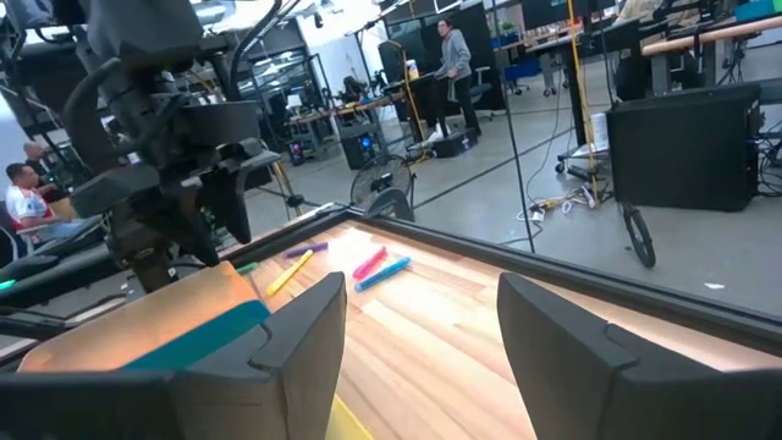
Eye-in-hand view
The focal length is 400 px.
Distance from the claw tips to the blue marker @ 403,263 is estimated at 44.4 cm.
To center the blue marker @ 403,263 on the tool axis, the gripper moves 1.2 cm right and 19.2 cm down.
